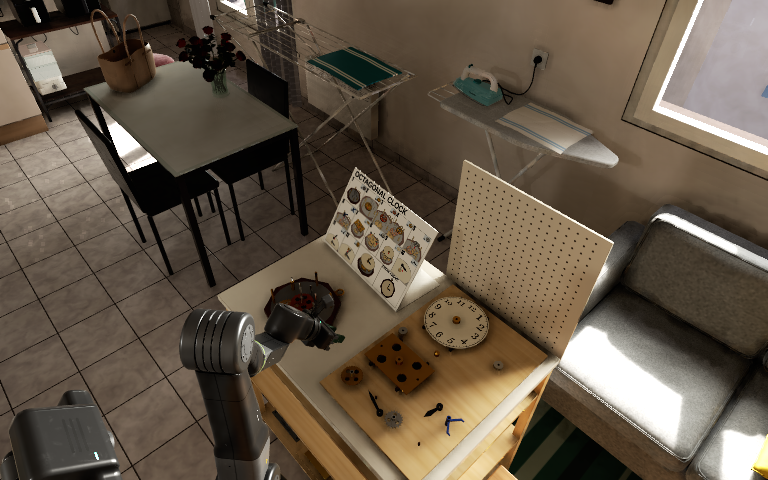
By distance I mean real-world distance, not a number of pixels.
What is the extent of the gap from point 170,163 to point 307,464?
1445 mm

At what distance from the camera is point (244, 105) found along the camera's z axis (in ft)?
8.966

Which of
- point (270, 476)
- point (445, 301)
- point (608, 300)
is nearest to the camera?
point (270, 476)

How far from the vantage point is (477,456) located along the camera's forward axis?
1.445 meters

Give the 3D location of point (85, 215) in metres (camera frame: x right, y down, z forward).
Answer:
(-1.873, -0.154, 3.184)

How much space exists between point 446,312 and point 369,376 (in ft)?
1.070

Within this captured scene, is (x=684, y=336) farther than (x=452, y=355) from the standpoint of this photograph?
Yes

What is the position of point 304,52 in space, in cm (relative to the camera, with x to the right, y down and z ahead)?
(-61.6, -145.3, 393.3)

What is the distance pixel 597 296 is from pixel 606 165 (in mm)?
562

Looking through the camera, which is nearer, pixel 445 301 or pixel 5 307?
pixel 445 301

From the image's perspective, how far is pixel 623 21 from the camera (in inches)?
82.80

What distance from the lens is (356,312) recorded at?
1.621m

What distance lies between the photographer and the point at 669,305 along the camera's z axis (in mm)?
2088

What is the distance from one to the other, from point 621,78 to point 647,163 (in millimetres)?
401

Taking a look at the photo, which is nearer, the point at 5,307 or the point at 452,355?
the point at 452,355

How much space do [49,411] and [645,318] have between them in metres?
2.123

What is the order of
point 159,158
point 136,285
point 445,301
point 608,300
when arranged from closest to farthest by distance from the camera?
point 445,301, point 608,300, point 159,158, point 136,285

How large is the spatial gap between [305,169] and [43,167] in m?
1.825

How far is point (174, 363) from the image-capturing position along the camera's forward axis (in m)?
2.413

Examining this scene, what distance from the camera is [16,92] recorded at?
358.7cm

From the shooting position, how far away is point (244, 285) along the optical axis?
5.559ft

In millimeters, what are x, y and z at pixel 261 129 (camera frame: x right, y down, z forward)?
(-617, -557, 2556)

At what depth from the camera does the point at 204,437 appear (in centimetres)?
215.1
